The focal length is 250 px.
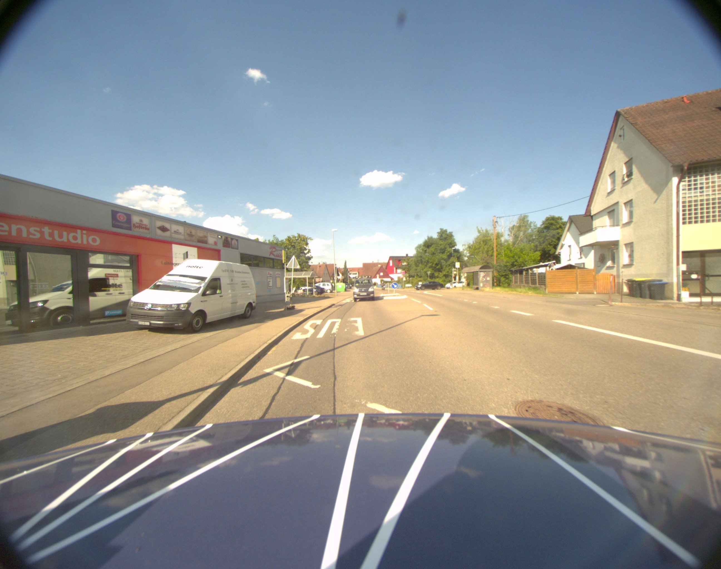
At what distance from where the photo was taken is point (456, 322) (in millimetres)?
9121

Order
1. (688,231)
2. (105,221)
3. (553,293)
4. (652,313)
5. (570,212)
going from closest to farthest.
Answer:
1. (652,313)
2. (105,221)
3. (688,231)
4. (553,293)
5. (570,212)

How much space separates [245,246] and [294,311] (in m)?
6.38

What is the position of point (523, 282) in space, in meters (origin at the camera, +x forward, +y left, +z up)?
(25.23, -16.10, 0.45)

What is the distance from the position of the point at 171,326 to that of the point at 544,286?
2345 cm

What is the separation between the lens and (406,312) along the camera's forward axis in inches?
496

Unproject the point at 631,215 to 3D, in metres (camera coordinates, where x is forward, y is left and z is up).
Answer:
(16.21, -17.23, 4.61)

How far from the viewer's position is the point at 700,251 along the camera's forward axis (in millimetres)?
12625

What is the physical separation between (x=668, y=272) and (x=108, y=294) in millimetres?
25814

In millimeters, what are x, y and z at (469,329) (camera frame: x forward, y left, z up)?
(7798, -3323, -1309)

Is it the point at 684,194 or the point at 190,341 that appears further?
the point at 684,194

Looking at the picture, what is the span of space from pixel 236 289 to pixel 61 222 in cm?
575

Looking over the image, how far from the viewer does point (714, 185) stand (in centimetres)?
1216

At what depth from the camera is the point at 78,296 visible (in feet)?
25.7

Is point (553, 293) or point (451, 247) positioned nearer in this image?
point (553, 293)

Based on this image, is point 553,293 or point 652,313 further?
point 553,293

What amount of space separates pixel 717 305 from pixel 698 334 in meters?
7.45

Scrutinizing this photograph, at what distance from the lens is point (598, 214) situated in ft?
66.6

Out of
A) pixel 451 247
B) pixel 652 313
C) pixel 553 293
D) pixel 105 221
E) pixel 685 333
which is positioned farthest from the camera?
pixel 451 247

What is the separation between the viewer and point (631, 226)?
15.9 meters

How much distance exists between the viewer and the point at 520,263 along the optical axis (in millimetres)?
28911

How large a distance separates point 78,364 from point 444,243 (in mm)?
52589

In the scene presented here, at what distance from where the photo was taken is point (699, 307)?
10431mm
